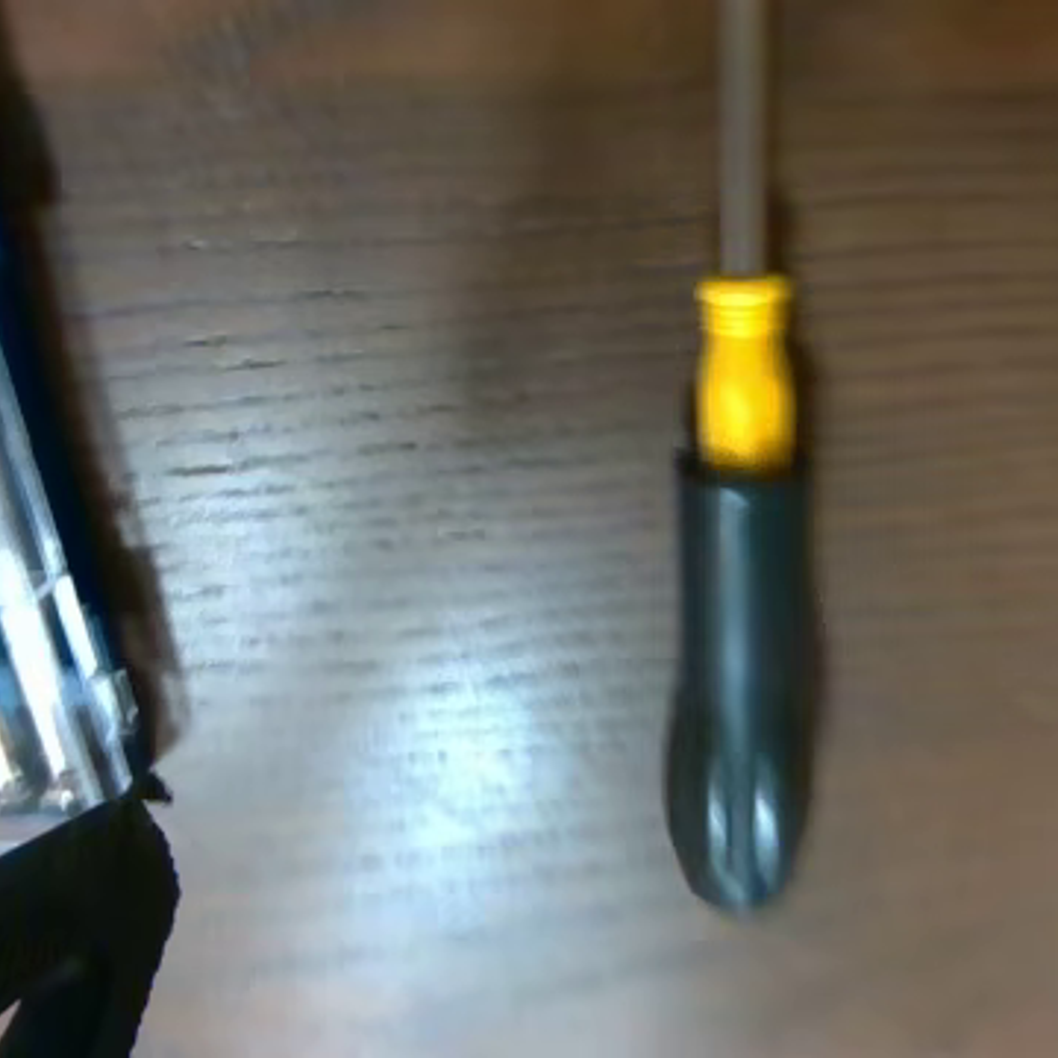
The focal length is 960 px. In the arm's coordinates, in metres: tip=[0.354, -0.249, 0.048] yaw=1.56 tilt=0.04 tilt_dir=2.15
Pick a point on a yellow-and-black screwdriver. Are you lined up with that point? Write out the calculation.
Yellow-and-black screwdriver: at (742, 648)
Spot straight below the gripper: (607, 599)
Gap right in the picture ≈ 0.018 m
Gap up in the picture ≈ 0.001 m
Picture right, in the arm's axes = (cos(yaw), sin(yaw)) = (cos(1.56), sin(1.56)) = (0.011, 1.000)
Picture up, in the arm's axes = (-sin(yaw), cos(yaw)) = (-1.000, 0.011)
Move = gap right × picture right + gap up × picture up = 0.018 × (0.011, 1.000) + 0.001 × (-1.000, 0.011) = (-0.001, 0.018) m
Goal = tip + move = (0.354, -0.249) + (-0.001, 0.018) = (0.353, -0.231) m
Distance to move = √((-0.001)² + 0.018²) = 0.018 m
Lined up (within 0.02 m)? 0.018 < 0.02, so yes
